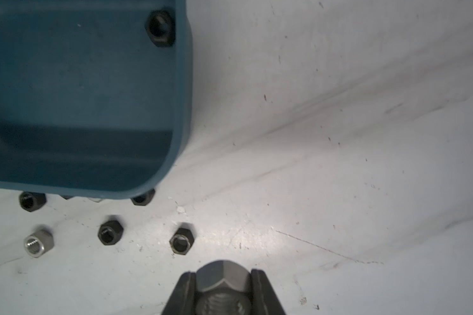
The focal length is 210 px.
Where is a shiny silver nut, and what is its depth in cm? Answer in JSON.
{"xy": [221, 279], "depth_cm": 8.5}
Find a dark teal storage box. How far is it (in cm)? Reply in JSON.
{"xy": [58, 100], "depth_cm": 21.1}
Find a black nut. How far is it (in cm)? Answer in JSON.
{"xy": [33, 200], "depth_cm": 22.1}
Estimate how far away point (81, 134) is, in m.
0.213
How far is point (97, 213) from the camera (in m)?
0.225
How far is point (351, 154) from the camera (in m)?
0.186
